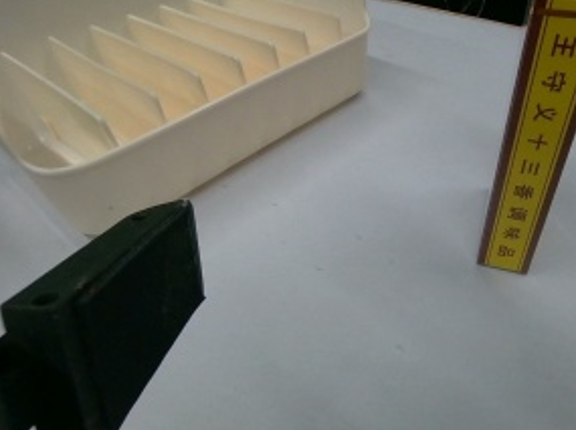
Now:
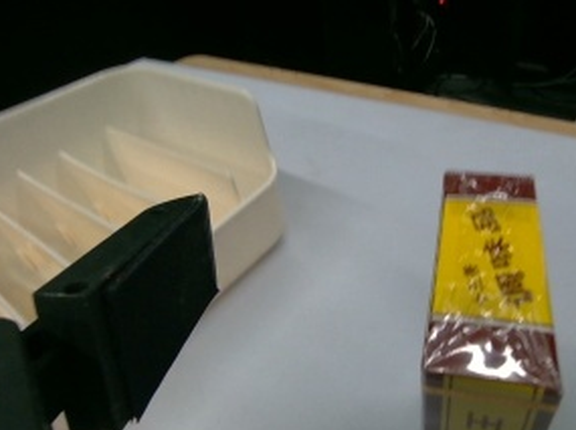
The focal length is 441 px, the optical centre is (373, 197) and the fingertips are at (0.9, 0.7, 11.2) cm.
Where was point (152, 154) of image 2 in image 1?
[260, 1]
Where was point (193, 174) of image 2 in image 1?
[298, 16]
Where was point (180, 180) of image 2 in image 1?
[284, 22]
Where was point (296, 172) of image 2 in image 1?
[371, 53]
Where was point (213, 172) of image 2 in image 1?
[319, 13]
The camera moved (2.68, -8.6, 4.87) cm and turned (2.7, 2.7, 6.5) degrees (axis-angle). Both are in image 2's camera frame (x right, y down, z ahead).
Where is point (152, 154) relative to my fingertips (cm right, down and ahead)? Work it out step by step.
Match in image 1: (260, 1)
Lens distortion: small
With the camera's turn undone = (260, 1) rotated by (-2.7, -2.7, -6.5) degrees = (220, 38)
Parallax in y = 38 - 154 = -116 px
Pixels from centre = 38 - 197 = -159 px
Depth = (focal length * move down - pixels from centre * move ahead) / parallax = (441 * (-8.6) - (-159) * 4.87) / (-116) = (-3792.6 - (-774.33)) / (-116) = -3018.27 / (-116) = 26.0 cm
Right of the camera = (x - centre x) * depth / focal length = (152 - 373) * 26.0 / 441 = -13.0 cm
Down from the camera = (y - centre y) * depth / focal length = (154 - 197) * 26.0 / 441 = -2.5 cm
From the fingertips = (right, down, depth) - fingertips = (-13.0, -2.5, 26.0) - (0.9, 0.7, 11.2) = (-13.9, -3.2, 14.8) cm
Would the fingertips close on that exact spot? no
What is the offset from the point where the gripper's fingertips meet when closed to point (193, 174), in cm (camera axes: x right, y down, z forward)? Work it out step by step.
Match in image 1: (298, 16)
Lens distortion: small
With the camera's turn undone = (298, 16) rotated by (-2.7, -2.7, -6.5) degrees = (259, 49)
Parallax in y = 49 - 174 = -125 px
Pixels from centre = 49 - 197 = -148 px
Depth = (focal length * move down - pixels from centre * move ahead) / parallax = (441 * (-8.6) - (-148) * 4.87) / (-125) = (-3792.6 - (-720.76)) / (-125) = -3071.84 / (-125) = 24.6 cm
Right of the camera = (x - centre x) * depth / focal length = (193 - 373) * 24.6 / 441 = -10.0 cm
Down from the camera = (y - centre y) * depth / focal length = (174 - 197) * 24.6 / 441 = -1.3 cm
From the fingertips = (right, down, depth) - fingertips = (-10.0, -1.3, 24.6) - (0.9, 0.7, 11.2) = (-10.9, -2.0, 13.4) cm
Would the fingertips close on that exact spot? no
